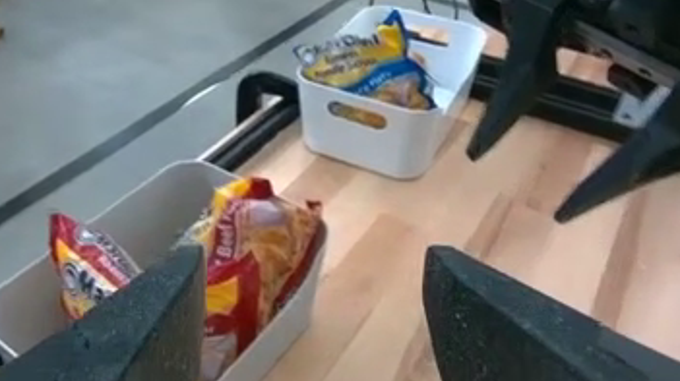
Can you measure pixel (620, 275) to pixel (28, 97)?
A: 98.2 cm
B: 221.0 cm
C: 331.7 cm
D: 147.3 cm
B
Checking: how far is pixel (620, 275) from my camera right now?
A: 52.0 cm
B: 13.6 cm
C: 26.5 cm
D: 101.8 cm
A
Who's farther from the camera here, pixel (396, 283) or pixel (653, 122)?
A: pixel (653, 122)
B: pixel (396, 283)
B
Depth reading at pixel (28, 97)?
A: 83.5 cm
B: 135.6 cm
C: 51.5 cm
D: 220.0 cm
D
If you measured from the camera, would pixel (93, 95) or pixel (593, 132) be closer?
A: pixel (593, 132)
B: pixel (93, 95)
A
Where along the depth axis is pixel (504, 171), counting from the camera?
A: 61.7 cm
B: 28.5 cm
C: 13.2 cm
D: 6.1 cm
A
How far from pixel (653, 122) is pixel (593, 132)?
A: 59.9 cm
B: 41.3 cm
B
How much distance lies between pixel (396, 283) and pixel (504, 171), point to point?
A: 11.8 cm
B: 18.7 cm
B
